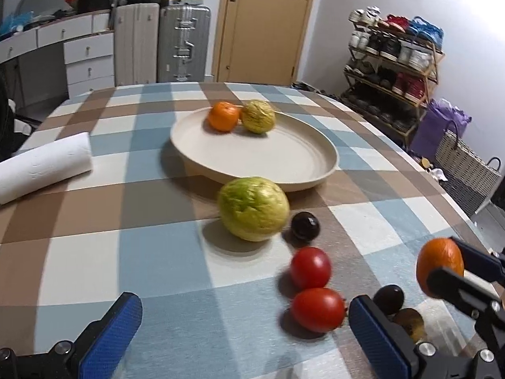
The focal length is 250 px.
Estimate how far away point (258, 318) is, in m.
0.17
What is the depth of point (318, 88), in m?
2.45
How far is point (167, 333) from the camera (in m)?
0.16
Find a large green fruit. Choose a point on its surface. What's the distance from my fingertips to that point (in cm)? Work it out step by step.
Where the fingertips would meet: at (244, 288), depth ≈ 13.1 cm
Large green fruit: at (254, 208), depth ≈ 19.4 cm
Ahead = object depth − fingertip depth = 19.4 − 13.1 = 6.3 cm
Right of the fingertips ≈ 0.7 cm
Down from the fingertips ≈ -4.6 cm
Total distance = √(ahead² + right² + down²) = √(6.3² + 0.7² + (-4.6)²) = 7.8 cm
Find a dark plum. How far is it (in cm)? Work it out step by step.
Position in the image: (305, 225)
Edges: (294, 237), (315, 216)
Size in the image = √((315 − 294)² + (237 − 216)²) = 30 px
Actual size ≈ 2.8 cm
Depth = focal length × actual size / size in the image = 250 × 2.8 / 30 = 23.3 cm
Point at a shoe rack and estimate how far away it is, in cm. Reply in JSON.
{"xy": [389, 79], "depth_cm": 142.9}
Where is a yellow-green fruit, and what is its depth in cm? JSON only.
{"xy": [258, 116], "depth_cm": 34.9}
